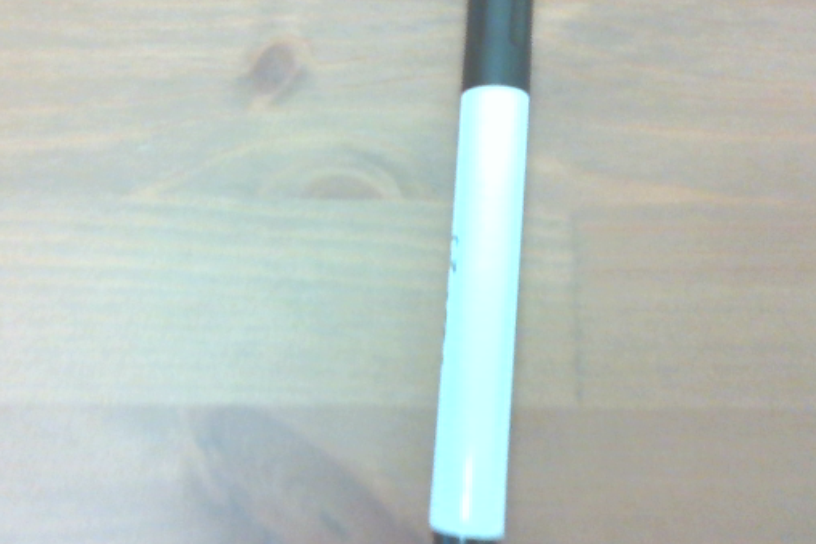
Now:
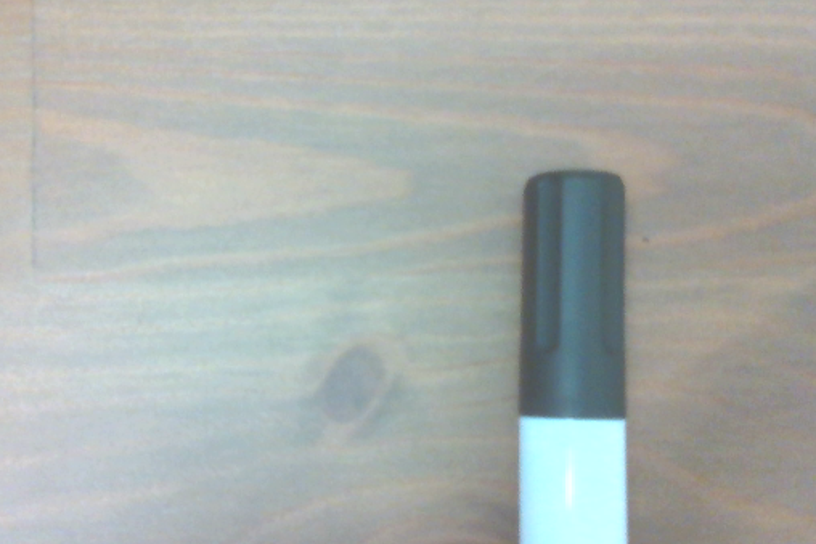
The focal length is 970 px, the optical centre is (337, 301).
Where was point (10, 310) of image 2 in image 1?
[44, 10]
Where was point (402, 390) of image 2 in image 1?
[306, 75]
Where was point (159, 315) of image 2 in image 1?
[144, 18]
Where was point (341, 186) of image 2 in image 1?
out of view
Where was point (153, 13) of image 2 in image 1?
out of view
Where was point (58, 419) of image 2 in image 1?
[72, 83]
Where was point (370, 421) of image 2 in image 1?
[283, 94]
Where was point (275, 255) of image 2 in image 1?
out of view
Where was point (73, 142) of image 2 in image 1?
out of view
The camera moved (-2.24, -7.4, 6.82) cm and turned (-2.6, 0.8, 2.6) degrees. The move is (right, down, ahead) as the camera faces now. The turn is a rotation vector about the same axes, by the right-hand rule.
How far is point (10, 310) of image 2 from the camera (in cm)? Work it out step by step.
Match in image 1: (44, 10)
Lens distortion: small
With the camera's turn undone = (44, 10) rotated by (2.6, -0.8, -2.6) degrees = (11, -26)
Shift in y = -26 - 310 = -336 px
Pixels from centre = -26 - 301 = -327 px
Depth = (focal length · move down - pixels from centre · move ahead) / shift = (970 · (-7.4) - (-327) · 6.82) / (-336) = (-7178 - (-2230.14)) / (-336) = -4947.86 / (-336) = 14.7 cm
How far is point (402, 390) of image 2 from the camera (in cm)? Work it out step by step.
Match in image 1: (306, 75)
Lens distortion: small
With the camera's turn undone = (306, 75) rotated by (2.6, -0.8, -2.6) degrees = (281, 30)
Shift in y = 30 - 390 = -360 px
Pixels from centre = 30 - 301 = -271 px
Depth = (focal length · move down - pixels from centre · move ahead) / shift = (970 · (-7.4) - (-271) · 6.82) / (-360) = (-7178 - (-1848.22)) / (-360) = -5329.78 / (-360) = 14.8 cm
